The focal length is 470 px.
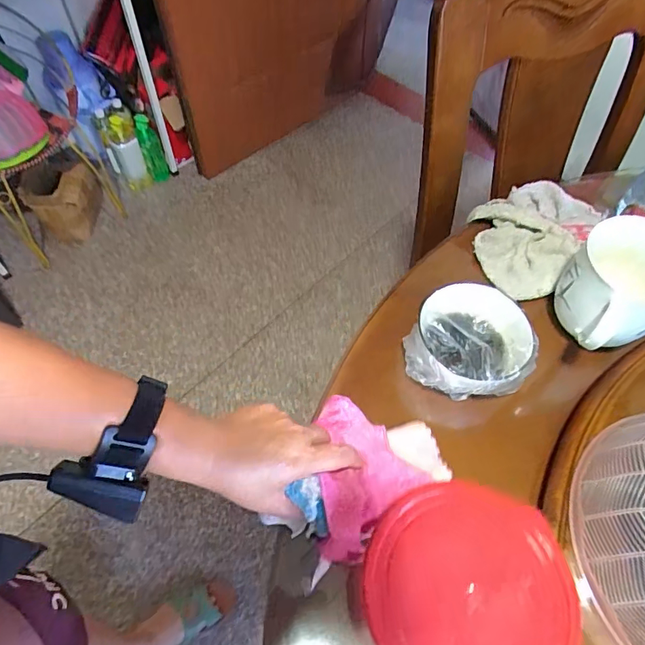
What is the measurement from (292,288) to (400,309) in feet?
3.14

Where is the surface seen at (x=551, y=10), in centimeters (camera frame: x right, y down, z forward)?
(31.9, -43.5, 65.2)

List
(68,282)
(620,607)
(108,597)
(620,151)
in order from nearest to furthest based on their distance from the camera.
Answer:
1. (620,607)
2. (620,151)
3. (108,597)
4. (68,282)

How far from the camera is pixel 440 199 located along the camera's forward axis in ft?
3.07

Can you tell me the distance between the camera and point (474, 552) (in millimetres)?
358

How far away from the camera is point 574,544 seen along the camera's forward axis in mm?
405

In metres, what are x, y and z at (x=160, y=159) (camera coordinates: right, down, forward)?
(-0.582, -0.587, 1.682)

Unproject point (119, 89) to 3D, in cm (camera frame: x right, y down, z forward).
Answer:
(-68.2, -78.3, 157.5)

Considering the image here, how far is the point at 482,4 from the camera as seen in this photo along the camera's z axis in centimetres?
60.5

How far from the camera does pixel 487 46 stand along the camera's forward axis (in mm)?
654

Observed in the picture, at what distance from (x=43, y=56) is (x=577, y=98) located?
1.43m

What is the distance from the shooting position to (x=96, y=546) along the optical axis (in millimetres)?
1141

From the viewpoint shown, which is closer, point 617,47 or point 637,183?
point 637,183

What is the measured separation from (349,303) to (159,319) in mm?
593

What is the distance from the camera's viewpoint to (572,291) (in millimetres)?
518

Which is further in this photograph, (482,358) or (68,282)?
(68,282)

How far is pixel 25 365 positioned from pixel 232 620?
978 millimetres

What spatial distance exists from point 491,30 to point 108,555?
51.88 inches

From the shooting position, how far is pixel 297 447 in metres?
0.39

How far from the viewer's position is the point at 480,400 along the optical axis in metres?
0.53

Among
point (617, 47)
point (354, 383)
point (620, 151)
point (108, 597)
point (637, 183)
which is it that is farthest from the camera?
point (108, 597)

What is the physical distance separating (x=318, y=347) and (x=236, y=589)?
2.327ft

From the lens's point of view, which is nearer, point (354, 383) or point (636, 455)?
point (636, 455)
